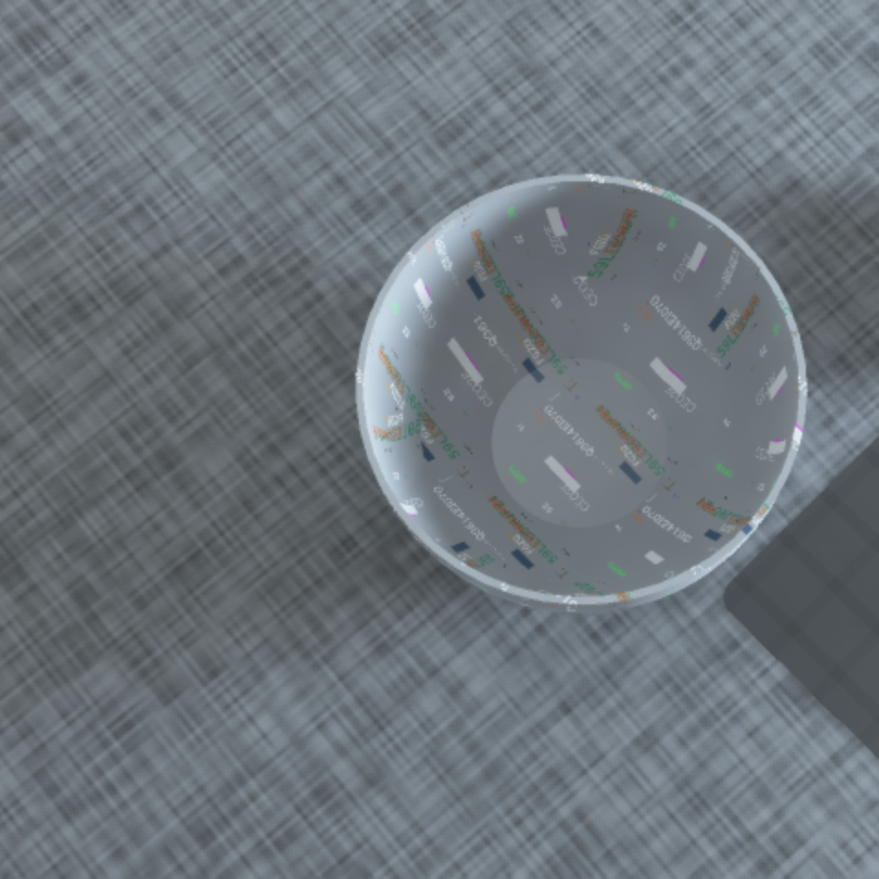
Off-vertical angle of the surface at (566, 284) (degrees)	44 degrees
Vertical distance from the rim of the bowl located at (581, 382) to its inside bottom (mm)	119 millimetres
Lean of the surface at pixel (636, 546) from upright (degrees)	49 degrees
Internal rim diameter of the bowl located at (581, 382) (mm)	235 millimetres
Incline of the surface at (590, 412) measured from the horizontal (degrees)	0 degrees
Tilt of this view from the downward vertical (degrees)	16 degrees
